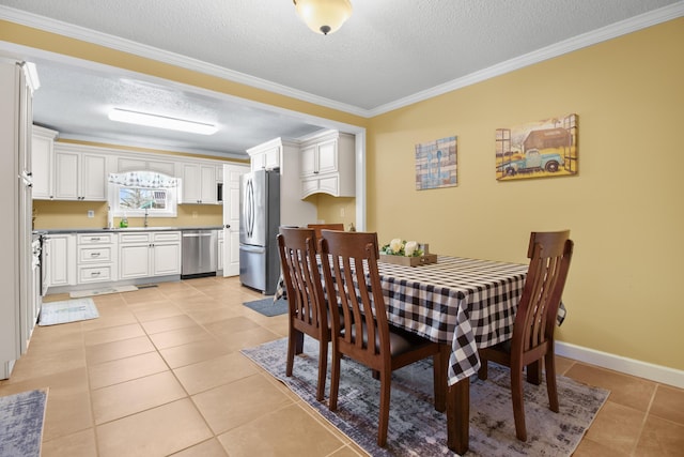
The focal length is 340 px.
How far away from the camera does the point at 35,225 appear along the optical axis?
509 centimetres

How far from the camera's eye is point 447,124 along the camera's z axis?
347 centimetres

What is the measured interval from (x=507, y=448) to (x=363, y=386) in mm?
857

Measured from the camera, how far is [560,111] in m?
2.68

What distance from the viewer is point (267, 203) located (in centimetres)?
471

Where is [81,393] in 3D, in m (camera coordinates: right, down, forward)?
(-1.60, 1.01, 2.08)

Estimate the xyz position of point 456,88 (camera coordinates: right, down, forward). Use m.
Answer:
(1.15, -1.40, 3.38)

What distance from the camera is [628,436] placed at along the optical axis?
5.50ft

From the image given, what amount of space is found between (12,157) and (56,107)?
2.61 meters

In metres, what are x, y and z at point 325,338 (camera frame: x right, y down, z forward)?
(-0.10, 0.64, 1.96)

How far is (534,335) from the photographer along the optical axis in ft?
5.66

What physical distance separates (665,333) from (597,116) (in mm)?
1575

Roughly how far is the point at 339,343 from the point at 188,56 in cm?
267

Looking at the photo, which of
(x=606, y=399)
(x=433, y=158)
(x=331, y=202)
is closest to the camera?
(x=606, y=399)

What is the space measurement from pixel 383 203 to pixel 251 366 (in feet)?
8.08

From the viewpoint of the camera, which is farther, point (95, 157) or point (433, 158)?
point (95, 157)

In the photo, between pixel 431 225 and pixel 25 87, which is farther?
pixel 431 225

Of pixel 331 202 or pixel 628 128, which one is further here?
pixel 331 202

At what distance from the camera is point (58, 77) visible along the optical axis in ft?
10.7

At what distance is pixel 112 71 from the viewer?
2.62 m

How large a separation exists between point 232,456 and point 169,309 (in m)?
2.84

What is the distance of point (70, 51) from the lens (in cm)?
246

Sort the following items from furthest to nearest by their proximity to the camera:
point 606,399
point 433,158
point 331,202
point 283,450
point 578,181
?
1. point 331,202
2. point 433,158
3. point 578,181
4. point 606,399
5. point 283,450
